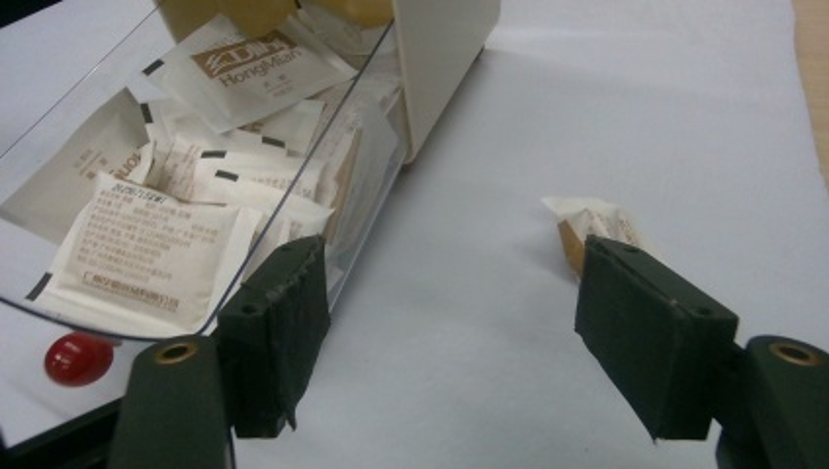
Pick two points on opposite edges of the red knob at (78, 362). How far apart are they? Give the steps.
True span ≈ 1.6 cm
Opposite edges: (78, 333), (78, 385)
Span in pixels = 385 − 333 = 52 px
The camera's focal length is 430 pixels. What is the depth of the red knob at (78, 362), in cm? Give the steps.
Depth = focal length × true span ÷ span in pixels = 430 × 1.6 ÷ 52 = 13.2 cm
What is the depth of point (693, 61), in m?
0.266
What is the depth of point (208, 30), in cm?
20.1
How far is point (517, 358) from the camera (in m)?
0.152
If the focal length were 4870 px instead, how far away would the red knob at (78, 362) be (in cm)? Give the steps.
Depth = focal length × true span ÷ span in pixels = 4870 × 1.6 ÷ 52 = 149.8 cm
